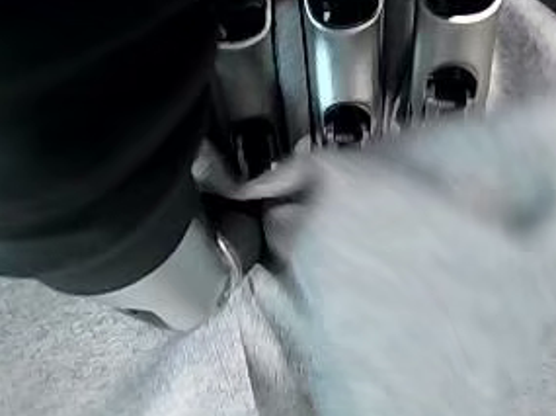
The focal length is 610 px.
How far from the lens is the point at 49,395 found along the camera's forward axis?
0.319 feet

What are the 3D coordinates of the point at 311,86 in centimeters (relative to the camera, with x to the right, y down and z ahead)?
(0.5, -1.9, 9.7)

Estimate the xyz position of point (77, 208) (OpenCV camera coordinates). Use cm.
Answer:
(-2.2, 0.0, 6.9)

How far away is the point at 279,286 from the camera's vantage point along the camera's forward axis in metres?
0.097

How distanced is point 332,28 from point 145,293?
46mm

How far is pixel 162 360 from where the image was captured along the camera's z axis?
10.1cm

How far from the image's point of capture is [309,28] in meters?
0.091

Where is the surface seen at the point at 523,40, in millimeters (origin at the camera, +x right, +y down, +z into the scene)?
(43, -29, 106)

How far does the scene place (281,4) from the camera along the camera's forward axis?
0.093m

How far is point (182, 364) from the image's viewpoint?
10.0 centimetres

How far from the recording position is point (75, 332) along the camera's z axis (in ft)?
0.332

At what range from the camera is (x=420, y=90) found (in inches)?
3.83

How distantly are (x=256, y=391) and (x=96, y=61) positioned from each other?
2.36 inches

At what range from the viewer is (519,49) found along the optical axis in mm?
105
